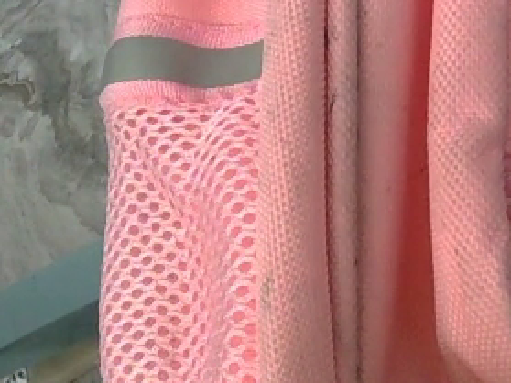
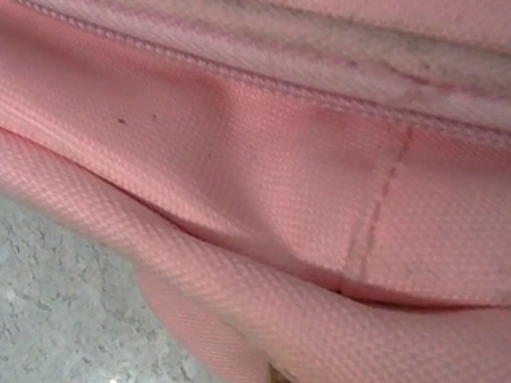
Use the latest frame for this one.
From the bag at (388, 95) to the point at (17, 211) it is 13.6 cm.
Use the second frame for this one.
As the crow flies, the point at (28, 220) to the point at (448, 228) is 13.8 cm.
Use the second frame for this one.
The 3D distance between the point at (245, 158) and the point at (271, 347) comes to 2.6 cm.
